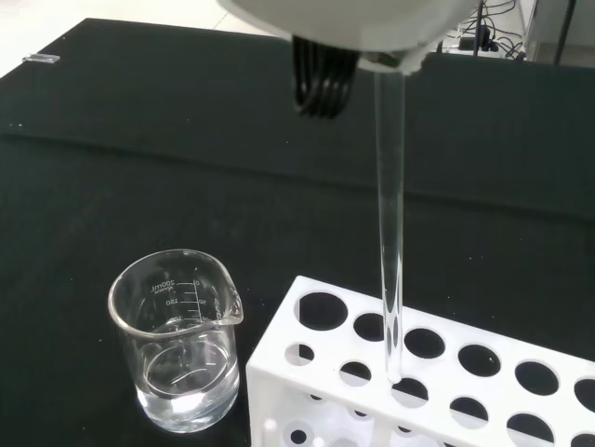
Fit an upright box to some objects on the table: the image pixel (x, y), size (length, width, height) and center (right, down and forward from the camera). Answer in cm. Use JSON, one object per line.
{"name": "glass beaker", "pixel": [176, 312], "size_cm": [6.7, 6.6, 10.2], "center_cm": [-7.1, 7.5, 35.2]}

